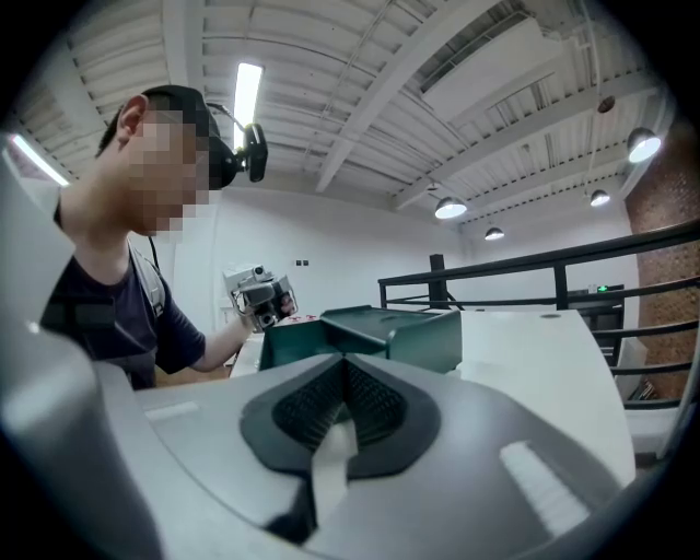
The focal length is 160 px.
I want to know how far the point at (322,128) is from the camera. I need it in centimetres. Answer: 139.4 cm
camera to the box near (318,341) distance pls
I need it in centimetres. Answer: 42.6 cm
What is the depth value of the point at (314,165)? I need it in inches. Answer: 89.3 in
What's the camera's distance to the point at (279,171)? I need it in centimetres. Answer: 225.8 cm
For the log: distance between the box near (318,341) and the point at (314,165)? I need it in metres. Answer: 2.715 m
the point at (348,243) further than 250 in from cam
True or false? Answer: False
